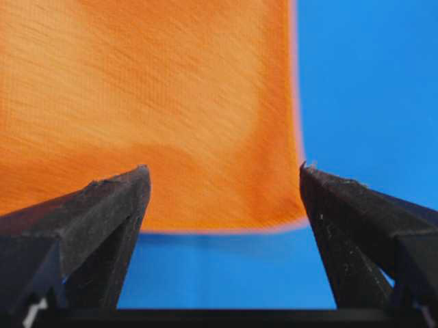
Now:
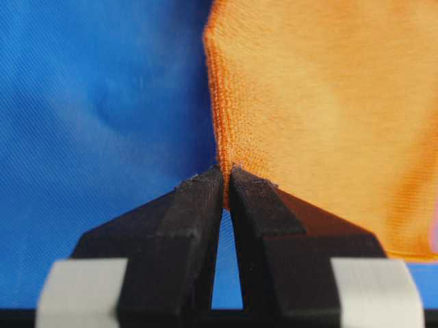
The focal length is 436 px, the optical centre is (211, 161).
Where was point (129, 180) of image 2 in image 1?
out of view
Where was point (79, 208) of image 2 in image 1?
out of view
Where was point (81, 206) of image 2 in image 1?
out of view
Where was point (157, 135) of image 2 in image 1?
out of view
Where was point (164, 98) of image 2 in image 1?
out of view
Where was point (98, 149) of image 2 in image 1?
out of view
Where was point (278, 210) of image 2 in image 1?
on the gripper
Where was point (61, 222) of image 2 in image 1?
out of view
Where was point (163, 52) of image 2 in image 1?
out of view
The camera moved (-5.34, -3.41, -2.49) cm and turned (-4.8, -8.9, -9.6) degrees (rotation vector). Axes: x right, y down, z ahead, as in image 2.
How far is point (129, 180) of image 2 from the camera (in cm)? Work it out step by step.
In image 1: out of view, so can't triangulate
Depth by eye ~ 21.7 cm
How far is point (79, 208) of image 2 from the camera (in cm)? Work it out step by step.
In image 1: out of view, so can't triangulate
Depth by eye ~ 21.4 cm
